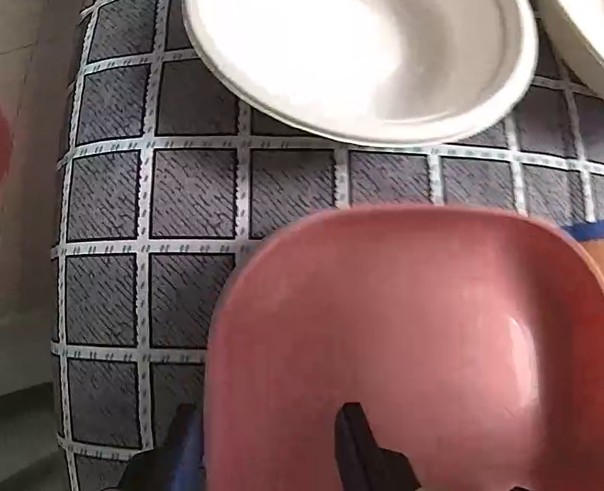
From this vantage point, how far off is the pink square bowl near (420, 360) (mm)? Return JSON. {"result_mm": 153}
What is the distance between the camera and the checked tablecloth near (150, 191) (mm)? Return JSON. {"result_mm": 157}
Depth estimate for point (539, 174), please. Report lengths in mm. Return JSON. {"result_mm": 163}
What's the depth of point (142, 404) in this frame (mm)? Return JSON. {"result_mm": 149}
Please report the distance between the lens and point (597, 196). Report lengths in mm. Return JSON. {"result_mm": 162}
